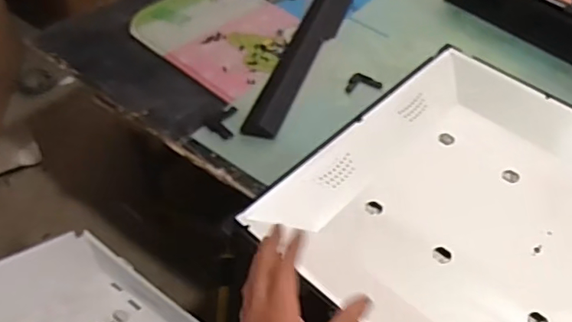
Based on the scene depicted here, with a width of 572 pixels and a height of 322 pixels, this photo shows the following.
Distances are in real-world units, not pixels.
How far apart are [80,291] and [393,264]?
33.8cm

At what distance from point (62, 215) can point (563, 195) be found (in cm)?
82.5

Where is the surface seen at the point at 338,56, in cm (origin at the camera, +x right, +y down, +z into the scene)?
(8.0, -15.5, 78.8)

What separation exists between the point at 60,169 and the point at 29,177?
0.051 metres

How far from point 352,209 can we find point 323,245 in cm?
6.4

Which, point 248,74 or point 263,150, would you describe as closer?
point 263,150

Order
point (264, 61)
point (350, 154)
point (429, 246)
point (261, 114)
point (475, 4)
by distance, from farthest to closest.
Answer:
point (475, 4), point (264, 61), point (261, 114), point (350, 154), point (429, 246)

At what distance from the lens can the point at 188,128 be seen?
27.83 inches

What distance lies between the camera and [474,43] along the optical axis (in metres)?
0.815

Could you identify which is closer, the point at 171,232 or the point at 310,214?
the point at 310,214

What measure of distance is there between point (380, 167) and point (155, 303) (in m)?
0.317

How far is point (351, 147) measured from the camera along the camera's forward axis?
2.103 ft

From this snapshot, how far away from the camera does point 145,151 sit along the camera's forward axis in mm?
863

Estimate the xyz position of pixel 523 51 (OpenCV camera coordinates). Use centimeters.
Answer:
(37.7, -17.5, 80.0)

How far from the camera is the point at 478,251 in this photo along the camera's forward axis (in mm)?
556

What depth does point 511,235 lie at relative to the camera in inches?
22.23

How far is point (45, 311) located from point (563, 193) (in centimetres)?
57.2

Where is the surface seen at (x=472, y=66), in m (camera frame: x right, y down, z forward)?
(0.256, -0.131, 0.702)

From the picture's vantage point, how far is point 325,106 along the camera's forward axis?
72.4 centimetres

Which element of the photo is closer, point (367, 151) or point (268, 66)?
point (367, 151)

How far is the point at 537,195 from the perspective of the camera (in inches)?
23.41

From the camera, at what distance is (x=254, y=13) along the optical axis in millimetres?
858

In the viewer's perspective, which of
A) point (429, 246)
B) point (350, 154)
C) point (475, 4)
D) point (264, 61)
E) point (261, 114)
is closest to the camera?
point (429, 246)
